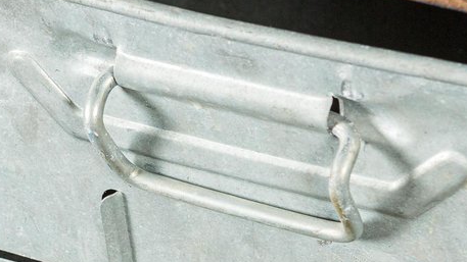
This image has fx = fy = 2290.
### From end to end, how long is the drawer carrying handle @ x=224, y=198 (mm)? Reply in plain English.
It's about 102 millimeters long.

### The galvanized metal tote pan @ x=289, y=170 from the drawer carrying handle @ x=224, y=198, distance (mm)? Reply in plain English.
Roughly 26 millimeters in a straight line.

